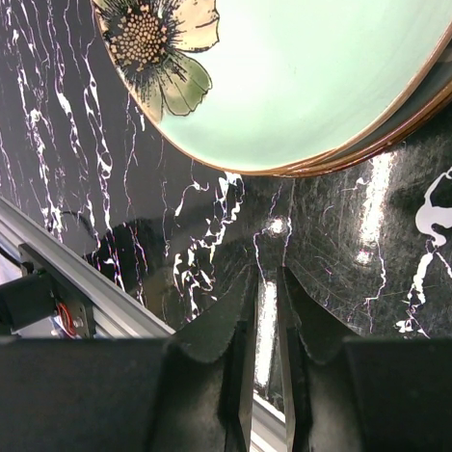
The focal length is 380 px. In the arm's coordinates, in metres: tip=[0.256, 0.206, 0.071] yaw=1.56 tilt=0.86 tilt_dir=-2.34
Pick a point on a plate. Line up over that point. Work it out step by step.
Plate: pixel (259, 81)
Where the gripper would land: (345, 233)
Offset right in the picture ≈ -0.025 m
Offset up in the picture ≈ 0.073 m
Picture right, in the arm's axes = (cos(yaw), sin(yaw)) = (cos(1.56), sin(1.56)) = (0.011, 1.000)
Picture up, in the arm's axes = (-sin(yaw), cos(yaw)) = (-1.000, 0.011)
Move = offset right × picture right + offset up × picture up = -0.025 × (0.011, 1.000) + 0.073 × (-1.000, 0.011) = (-0.073, -0.024) m
New position = tip + move = (0.256, 0.206) + (-0.073, -0.024) = (0.183, 0.182) m
Length of the move = √((-0.073)² + (-0.024)²) = 0.077 m
Lined up to begin with (within 0.02 m)? 0.077 ≥ 0.02, so no
